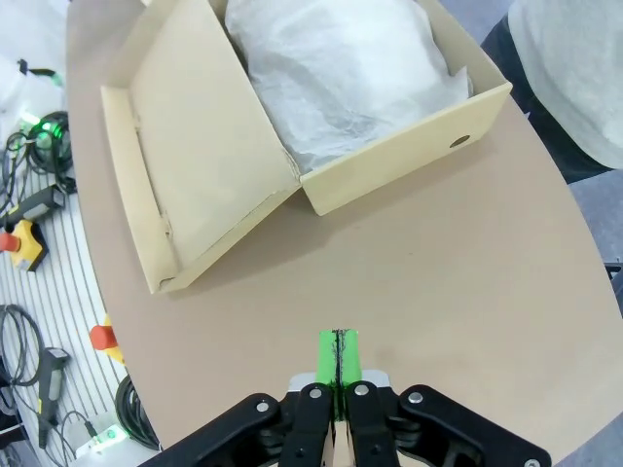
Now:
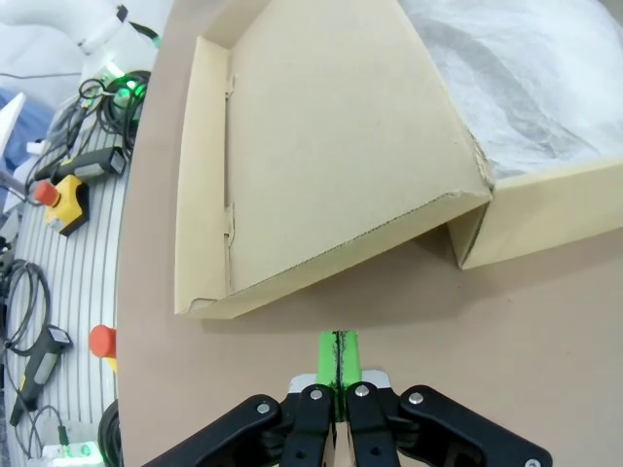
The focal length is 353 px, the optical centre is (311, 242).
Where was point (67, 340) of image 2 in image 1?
[65, 354]
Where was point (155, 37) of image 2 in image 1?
[53, 75]
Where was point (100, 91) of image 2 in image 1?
[23, 141]
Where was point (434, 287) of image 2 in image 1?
[306, 231]
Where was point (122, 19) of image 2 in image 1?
[25, 72]
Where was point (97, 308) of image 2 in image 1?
[81, 320]
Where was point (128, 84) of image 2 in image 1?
[44, 127]
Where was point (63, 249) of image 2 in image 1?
[35, 283]
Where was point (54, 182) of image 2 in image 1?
[8, 230]
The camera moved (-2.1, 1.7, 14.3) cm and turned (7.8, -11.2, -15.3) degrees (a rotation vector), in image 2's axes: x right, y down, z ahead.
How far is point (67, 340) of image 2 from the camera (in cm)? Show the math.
Match in image 1: (65, 354)
Lens distortion: too large to triangulate
Depth: about 45.7 cm
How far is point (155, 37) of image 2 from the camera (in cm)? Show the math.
Match in image 1: (53, 75)
Lens distortion: too large to triangulate
Depth: about 70.8 cm
